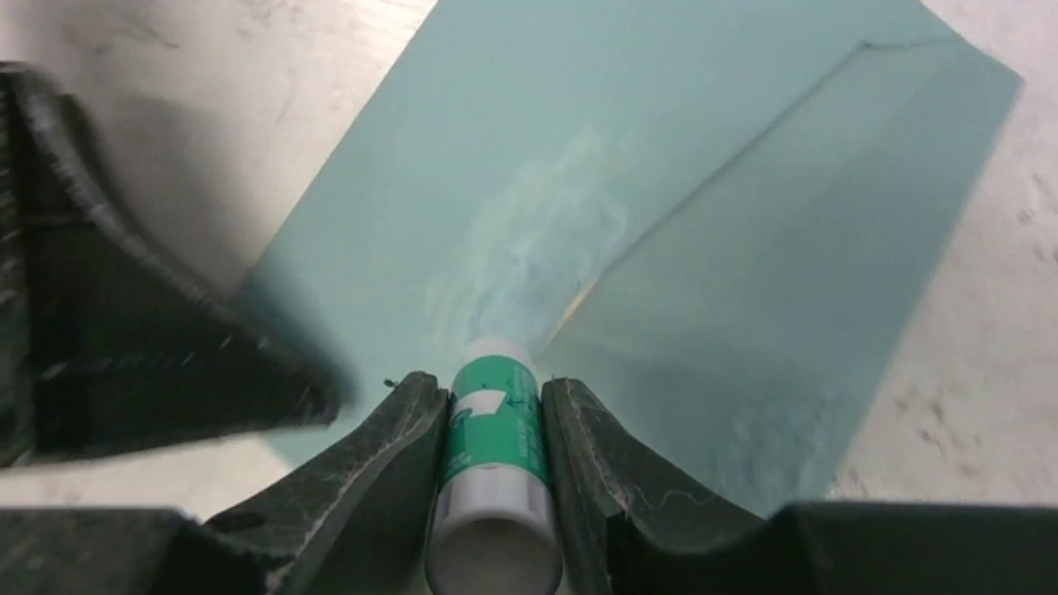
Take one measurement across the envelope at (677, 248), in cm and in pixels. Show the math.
Real span ≈ 16.1 cm
Edge pixels: (370, 102), (893, 351)
Span in the image = √((893 - 370)² + (351 - 102)²) = 579 px
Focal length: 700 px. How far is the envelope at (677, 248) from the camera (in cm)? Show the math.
Depth = focal length × real span / span in the image = 700 × 16.1 / 579 = 19.5 cm
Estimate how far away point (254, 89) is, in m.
0.21
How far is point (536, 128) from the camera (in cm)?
19.5
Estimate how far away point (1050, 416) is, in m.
0.18
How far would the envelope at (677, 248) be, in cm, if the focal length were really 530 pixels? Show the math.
Depth = focal length × real span / span in the image = 530 × 16.1 / 579 = 14.7 cm
